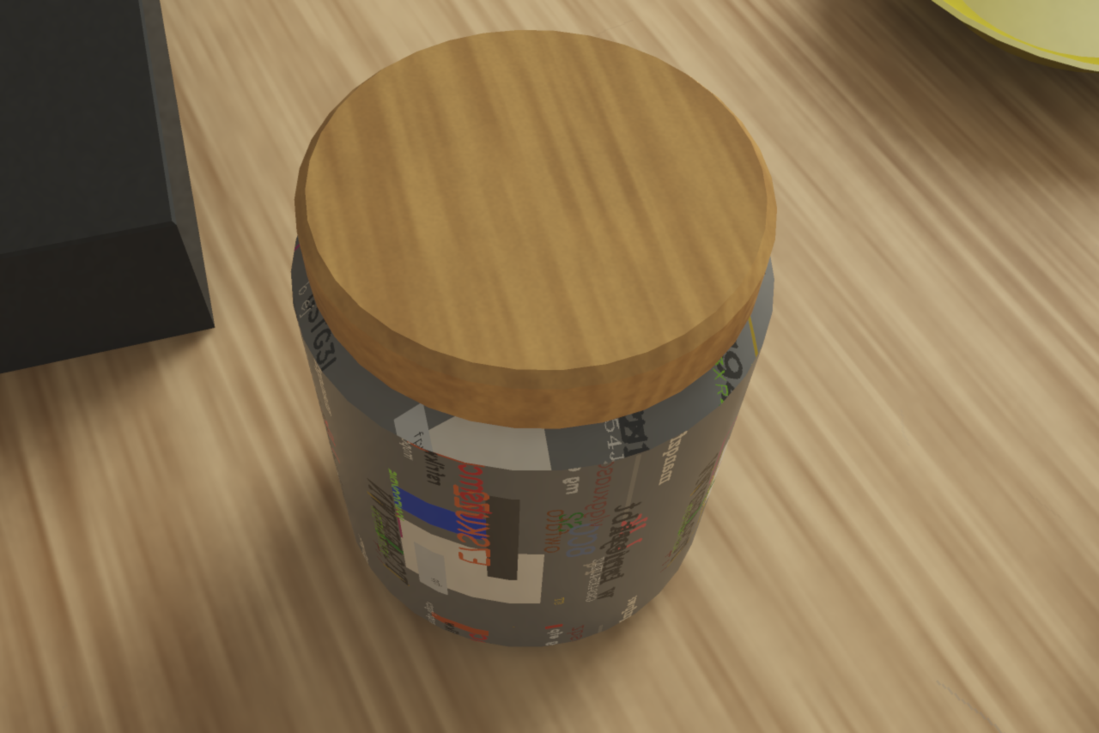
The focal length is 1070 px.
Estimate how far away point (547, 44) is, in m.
0.19
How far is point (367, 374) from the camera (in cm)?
16.9
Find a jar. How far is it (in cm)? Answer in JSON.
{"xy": [531, 323], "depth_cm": 15.6}
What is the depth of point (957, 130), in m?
0.34
